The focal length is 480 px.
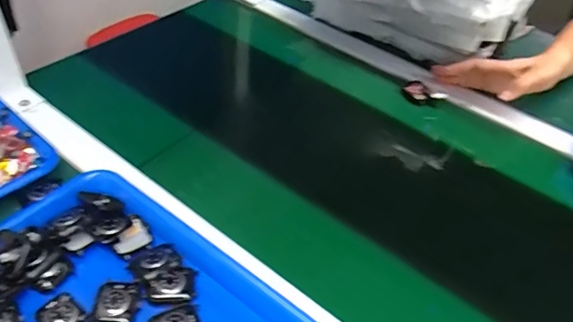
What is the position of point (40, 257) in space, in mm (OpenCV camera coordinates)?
(-220, 86, 424)

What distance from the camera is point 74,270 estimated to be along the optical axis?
0.438 metres

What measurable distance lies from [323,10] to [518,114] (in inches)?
13.43

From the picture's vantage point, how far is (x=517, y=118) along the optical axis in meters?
0.662

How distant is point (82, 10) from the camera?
1.321 meters

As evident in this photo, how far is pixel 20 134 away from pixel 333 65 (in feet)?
1.672

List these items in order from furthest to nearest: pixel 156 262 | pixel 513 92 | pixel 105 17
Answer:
pixel 105 17 → pixel 513 92 → pixel 156 262

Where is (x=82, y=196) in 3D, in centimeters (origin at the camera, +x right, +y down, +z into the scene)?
(-20.7, 3.6, 48.3)

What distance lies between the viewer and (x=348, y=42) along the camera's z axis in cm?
80.0

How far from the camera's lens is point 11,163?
19.71 inches

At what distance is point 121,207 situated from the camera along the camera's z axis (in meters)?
0.475

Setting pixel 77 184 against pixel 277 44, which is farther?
pixel 277 44

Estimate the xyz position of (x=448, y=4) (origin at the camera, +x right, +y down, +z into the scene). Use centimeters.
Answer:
(21.5, -20.8, 63.2)

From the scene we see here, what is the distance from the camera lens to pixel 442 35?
66.0 centimetres

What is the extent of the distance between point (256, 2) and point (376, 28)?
0.708 ft

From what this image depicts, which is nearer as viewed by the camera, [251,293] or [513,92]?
[251,293]

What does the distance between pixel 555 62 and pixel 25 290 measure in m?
0.666

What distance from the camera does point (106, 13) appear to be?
139.3cm

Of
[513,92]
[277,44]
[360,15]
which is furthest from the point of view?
[277,44]

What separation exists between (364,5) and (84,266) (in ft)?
1.759

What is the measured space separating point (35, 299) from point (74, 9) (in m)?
1.103

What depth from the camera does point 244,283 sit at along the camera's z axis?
0.448m

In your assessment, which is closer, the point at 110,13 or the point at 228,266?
the point at 228,266
